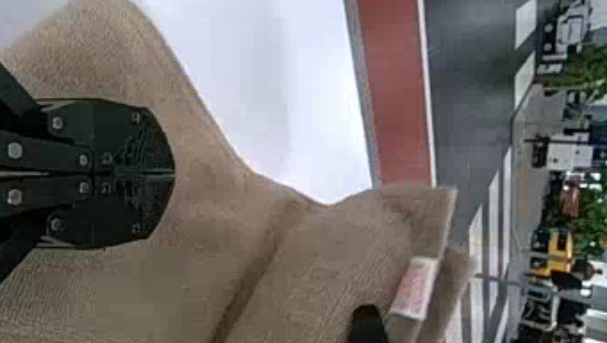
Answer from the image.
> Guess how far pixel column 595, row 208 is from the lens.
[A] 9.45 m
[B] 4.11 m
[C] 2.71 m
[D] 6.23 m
A
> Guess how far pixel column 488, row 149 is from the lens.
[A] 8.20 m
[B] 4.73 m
B
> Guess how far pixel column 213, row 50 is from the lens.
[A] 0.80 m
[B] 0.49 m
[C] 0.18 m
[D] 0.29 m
D
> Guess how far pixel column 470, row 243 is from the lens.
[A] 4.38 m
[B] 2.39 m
A
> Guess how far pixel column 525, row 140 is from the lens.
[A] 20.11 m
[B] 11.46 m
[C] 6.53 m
C
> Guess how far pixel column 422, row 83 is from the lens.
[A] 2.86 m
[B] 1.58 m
A
